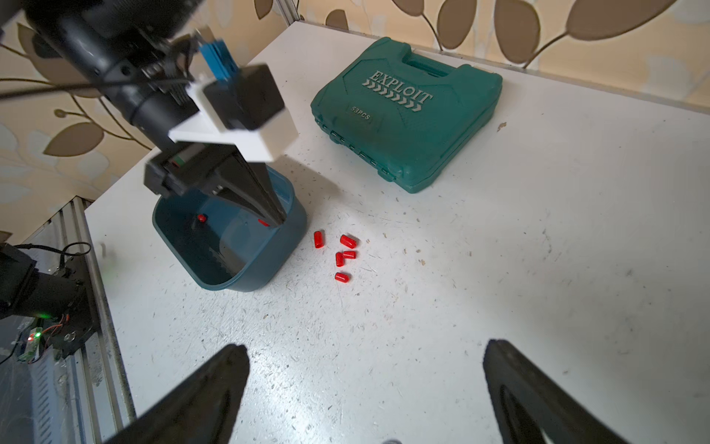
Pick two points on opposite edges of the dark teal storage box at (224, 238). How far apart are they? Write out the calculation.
True span ≈ 18.2 cm
Edges: (173, 253), (306, 216)
Span in pixels = √((306 − 173)² + (253 − 216)²) = 138 px
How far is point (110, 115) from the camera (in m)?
0.573
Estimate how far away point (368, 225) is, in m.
0.349
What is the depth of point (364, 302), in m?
0.304
